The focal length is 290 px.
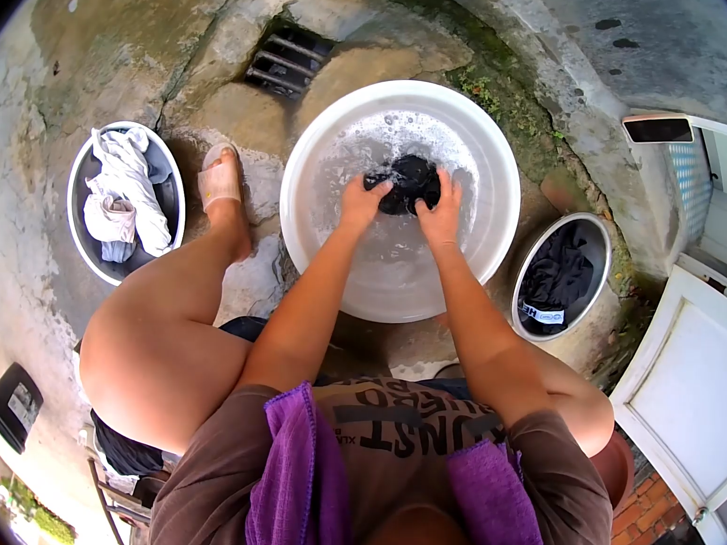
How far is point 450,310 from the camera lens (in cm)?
42.4

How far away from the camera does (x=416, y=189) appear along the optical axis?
49.2cm

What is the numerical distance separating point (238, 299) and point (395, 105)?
540 mm

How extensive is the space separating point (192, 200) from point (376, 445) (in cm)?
60.0

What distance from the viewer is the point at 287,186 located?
1.299 feet

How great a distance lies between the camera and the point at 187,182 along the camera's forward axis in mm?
538

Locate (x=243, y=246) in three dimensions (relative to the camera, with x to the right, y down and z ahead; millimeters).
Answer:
(-243, -52, 554)

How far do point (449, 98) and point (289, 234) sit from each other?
0.316m

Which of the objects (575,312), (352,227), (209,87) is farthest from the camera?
(575,312)

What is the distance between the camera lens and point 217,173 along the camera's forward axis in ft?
1.661

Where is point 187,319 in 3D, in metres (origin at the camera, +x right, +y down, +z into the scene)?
(-0.170, 0.045, 0.242)

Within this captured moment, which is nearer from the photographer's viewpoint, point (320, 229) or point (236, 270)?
point (320, 229)

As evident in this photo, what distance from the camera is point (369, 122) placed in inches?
16.91

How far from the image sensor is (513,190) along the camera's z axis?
437 millimetres

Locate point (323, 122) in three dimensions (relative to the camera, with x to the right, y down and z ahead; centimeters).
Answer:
(-5.7, -20.8, 36.4)

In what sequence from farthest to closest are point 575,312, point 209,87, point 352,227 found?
point 575,312
point 209,87
point 352,227

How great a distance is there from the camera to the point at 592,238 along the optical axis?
628mm

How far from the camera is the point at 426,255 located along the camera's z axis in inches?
21.02

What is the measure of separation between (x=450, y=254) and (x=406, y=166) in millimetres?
166

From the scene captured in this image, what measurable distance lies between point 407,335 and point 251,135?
613 millimetres

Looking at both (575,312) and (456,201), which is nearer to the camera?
(456,201)

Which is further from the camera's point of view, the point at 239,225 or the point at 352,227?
the point at 239,225

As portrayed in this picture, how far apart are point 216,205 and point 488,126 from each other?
0.508 meters
